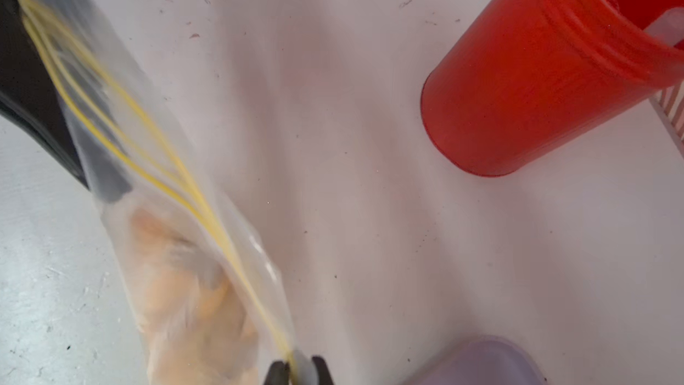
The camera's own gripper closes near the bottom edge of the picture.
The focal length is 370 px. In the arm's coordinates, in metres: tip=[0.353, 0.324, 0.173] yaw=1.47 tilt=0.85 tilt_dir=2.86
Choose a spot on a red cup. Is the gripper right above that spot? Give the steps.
Red cup: at (555, 61)
Spot straight below the gripper: (307, 379)
Offset right in the picture ~ 0.143 m
Offset up in the picture ~ 0.138 m
Picture right, in the arm's axes = (cos(yaw), sin(yaw)) = (cos(1.47), sin(1.47)) = (0.101, 0.995)
Picture up, in the arm's axes = (-sin(yaw), cos(yaw)) = (-0.995, 0.101)
Move = offset right * picture right + offset up * picture up = 0.143 * (0.101, 0.995) + 0.138 * (-0.995, 0.101) = (-0.123, 0.156) m
Goal = tip + move = (0.353, 0.324) + (-0.123, 0.156) = (0.230, 0.480) m
Distance to move = sqrt((-0.123)**2 + 0.156**2) = 0.199 m
Lined up (within 0.02 m)? 0.199 >= 0.02, so no
